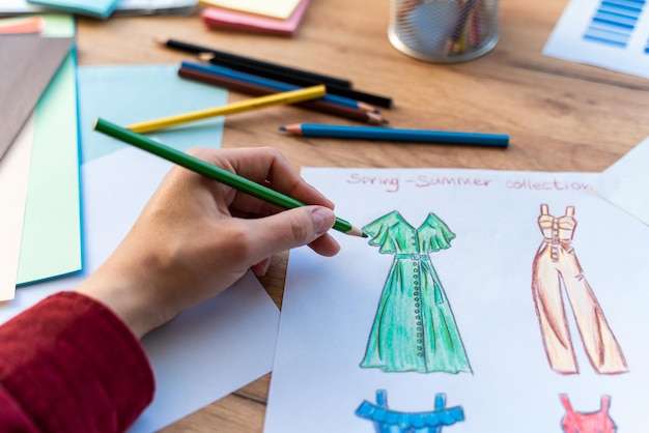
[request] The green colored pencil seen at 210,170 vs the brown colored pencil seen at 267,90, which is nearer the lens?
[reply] The green colored pencil.
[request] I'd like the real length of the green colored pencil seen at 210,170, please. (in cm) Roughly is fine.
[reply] 18 cm.
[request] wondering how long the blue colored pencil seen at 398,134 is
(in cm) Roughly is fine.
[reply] 17 cm.
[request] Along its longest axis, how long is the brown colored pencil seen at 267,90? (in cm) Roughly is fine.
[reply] 16 cm.
